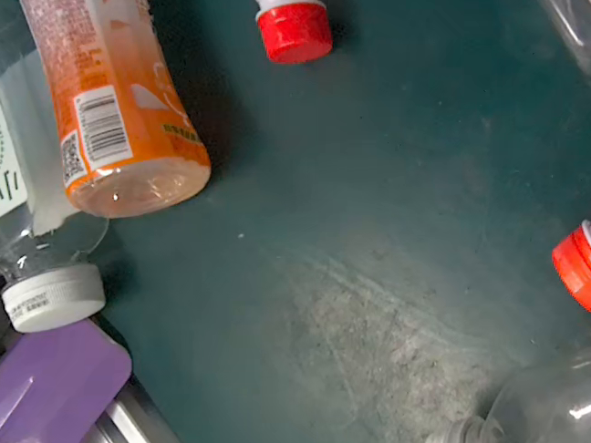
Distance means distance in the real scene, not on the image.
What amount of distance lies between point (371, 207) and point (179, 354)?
0.130 meters

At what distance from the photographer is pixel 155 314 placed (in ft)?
1.180

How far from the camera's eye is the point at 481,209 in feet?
0.857

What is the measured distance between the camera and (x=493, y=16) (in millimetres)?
261

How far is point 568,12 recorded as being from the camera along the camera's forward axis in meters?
0.206

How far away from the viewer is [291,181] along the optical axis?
0.316 m

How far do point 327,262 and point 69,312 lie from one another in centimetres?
13.1

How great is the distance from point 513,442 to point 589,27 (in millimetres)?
141

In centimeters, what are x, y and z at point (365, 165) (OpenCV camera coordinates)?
(3.4, -2.5, 29.4)

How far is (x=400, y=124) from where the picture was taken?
0.933ft

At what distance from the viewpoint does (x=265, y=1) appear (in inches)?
11.25

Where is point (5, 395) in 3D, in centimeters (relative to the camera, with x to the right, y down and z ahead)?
(-13.7, 8.4, 37.1)

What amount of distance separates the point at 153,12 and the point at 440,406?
0.242 m

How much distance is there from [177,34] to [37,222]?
10.9 centimetres

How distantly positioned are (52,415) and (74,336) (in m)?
0.038

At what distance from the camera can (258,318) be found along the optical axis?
32.4 centimetres

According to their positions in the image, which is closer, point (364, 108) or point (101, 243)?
point (364, 108)

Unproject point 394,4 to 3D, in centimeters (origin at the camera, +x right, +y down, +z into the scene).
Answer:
(4.7, -9.4, 28.8)

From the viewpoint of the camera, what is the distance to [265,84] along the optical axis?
1.067ft
